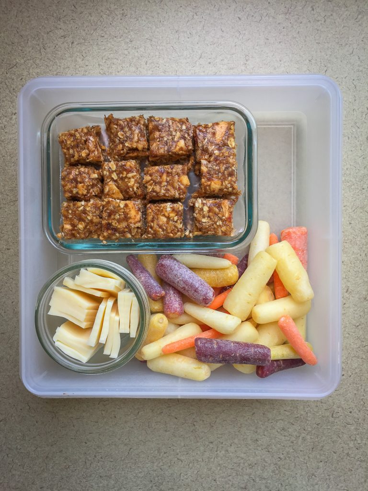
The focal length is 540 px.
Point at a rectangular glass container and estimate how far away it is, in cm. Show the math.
Position in the image: (163, 110)
Opposite edges: (42, 169), (256, 175)
Size in pixels = sqrt((256 - 42)**2 + (175 - 169)**2) = 214 px
Actual size ~ 18.5 cm
Depth = focal length * actual size / size in pixels = 540 * 18.5 / 214 = 46.7 cm
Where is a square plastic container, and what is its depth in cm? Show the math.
Position in the image: (281, 203)
Opposite edges: (20, 343), (339, 134)
Size in pixels = sqrt((339 - 20)**2 + (343 - 134)**2) = 381 px
Actual size ~ 33.8 cm
Depth = focal length * actual size / size in pixels = 540 * 33.8 / 381 = 47.9 cm
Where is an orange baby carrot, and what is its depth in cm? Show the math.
Position in the image: (276, 277)
Opposite edges: (271, 233), (281, 298)
Size in pixels = sqrt((281 - 271)**2 + (298 - 233)**2) = 66 px
Actual size ~ 5.8 cm
Depth = focal length * actual size / size in pixels = 540 * 5.8 / 66 = 47.5 cm
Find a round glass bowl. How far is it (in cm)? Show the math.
Position in the image: (54, 321)
Opposite edges: (36, 311), (146, 331)
Size in pixels = sqrt((146 - 36)**2 + (331 - 311)**2) = 112 px
Actual size ~ 9.3 cm
Depth = focal length * actual size / size in pixels = 540 * 9.3 / 112 = 44.8 cm
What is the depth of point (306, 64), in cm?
48.9
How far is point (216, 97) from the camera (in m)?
0.478
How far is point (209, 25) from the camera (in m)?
0.488
